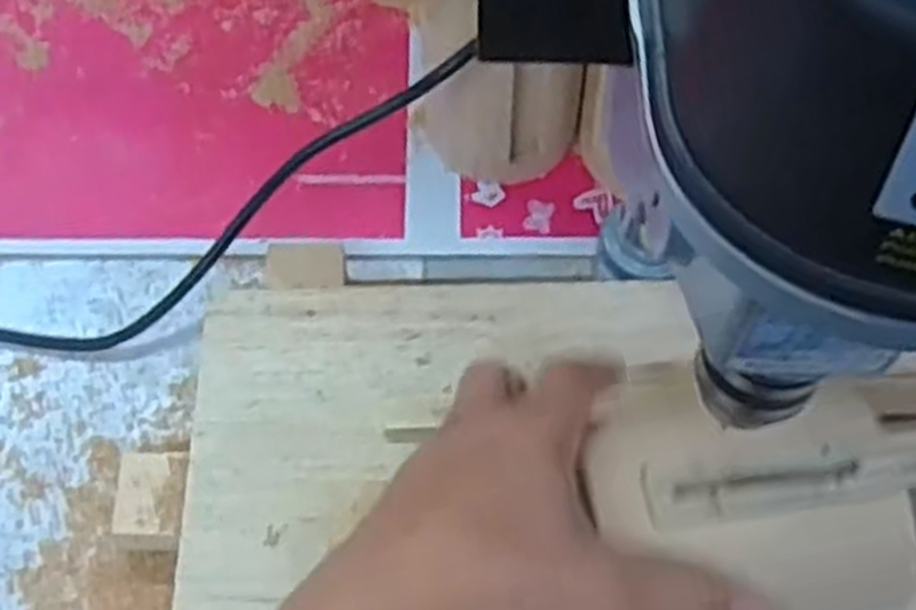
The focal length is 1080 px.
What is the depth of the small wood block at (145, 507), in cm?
46.5
